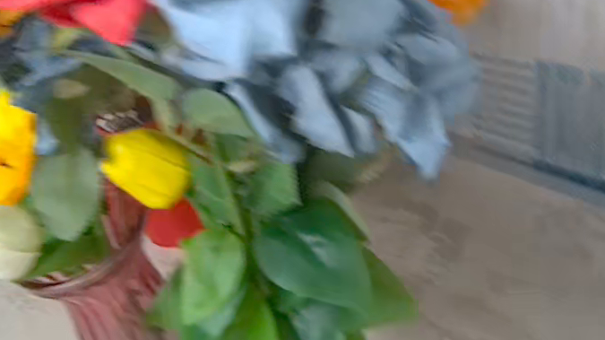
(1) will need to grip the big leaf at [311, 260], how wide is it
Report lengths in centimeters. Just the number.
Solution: 4.2
